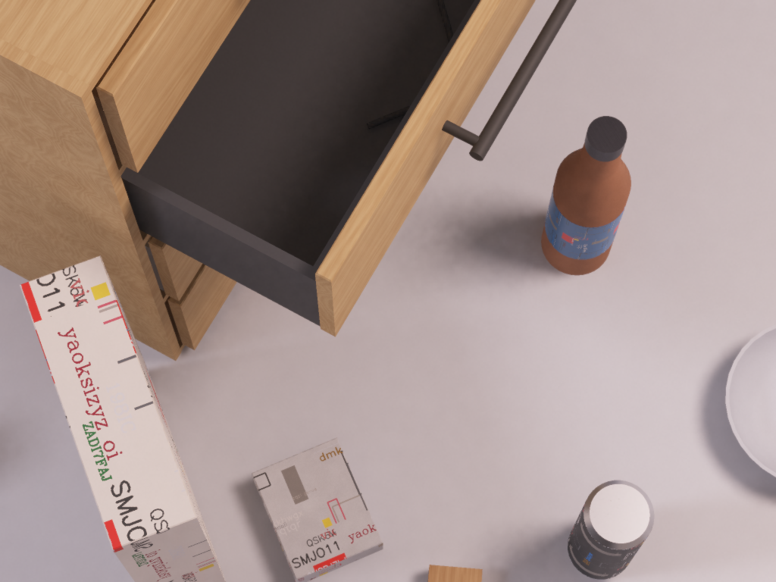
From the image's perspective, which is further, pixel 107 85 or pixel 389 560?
pixel 389 560

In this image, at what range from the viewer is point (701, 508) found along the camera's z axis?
152.4cm

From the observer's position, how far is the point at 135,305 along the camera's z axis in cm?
146.0

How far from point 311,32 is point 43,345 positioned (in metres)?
0.304

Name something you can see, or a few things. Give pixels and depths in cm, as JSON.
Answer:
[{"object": "box", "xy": [317, 511], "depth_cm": 149.4}]

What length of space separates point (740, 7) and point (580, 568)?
0.537 meters

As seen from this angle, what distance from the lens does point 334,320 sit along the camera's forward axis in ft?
4.115

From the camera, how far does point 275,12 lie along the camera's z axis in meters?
1.369

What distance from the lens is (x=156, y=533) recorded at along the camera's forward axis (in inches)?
48.45

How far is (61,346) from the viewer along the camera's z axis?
4.172ft

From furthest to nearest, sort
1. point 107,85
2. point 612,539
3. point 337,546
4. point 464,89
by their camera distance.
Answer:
point 337,546, point 612,539, point 464,89, point 107,85

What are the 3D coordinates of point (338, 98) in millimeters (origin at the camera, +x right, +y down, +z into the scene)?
(-36, -140, 1347)

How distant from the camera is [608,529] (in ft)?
4.536

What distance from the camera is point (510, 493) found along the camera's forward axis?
5.012 ft

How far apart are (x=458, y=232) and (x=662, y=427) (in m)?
0.241

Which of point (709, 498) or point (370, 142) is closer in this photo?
point (370, 142)

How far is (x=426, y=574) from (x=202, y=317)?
10.93 inches

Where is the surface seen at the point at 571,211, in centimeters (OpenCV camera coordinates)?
(14.5, -6.2, 146.4)
